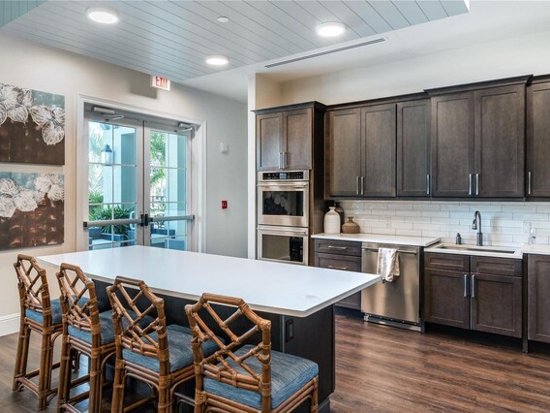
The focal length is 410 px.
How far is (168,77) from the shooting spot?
12.8ft

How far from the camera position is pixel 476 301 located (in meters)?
3.73

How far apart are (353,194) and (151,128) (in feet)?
9.01

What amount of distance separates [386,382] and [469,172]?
2176mm

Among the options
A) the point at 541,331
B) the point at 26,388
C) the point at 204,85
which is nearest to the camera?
the point at 26,388

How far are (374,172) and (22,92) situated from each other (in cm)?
369

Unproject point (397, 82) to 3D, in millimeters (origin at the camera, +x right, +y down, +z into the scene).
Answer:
(1421, -1433, 4721)

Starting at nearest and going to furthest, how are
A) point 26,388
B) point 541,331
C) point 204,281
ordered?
point 204,281 → point 26,388 → point 541,331

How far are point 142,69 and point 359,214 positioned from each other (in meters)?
2.95

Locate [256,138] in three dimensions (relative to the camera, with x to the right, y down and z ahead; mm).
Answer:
(-244, -881, 5241)

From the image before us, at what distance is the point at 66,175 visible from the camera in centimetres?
430

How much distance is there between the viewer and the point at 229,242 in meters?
6.41

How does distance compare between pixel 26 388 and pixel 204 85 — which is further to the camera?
pixel 204 85

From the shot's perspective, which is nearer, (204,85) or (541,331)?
(541,331)

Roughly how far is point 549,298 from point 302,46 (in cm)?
289

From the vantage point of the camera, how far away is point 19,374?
107 inches

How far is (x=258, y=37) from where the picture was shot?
2.89 metres

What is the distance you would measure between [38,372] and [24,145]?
223 cm

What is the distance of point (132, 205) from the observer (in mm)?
5034

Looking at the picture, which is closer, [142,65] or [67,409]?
[67,409]

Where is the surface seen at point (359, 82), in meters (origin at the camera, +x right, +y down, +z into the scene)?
(1.04, -1.51, 4.99)

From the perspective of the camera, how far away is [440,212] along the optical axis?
4470 mm

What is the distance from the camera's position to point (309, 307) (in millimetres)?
1708
